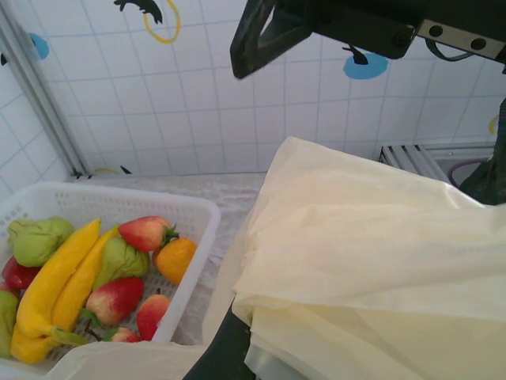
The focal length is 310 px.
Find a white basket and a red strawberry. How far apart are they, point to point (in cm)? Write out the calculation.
White basket: at (80, 203), depth ≈ 49.9 cm
Red strawberry: at (115, 300), depth ≈ 39.2 cm
Gap in the image plane ≈ 15.8 cm
Depth gap = 49.9 − 39.2 = 10.7 cm
Straight-line distance = √(gap in the image plane² + depth gap²) = √(15.8² + 10.7²) = 19.1 cm
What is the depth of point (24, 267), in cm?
42.5
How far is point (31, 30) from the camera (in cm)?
57.9
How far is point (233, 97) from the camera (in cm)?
65.1
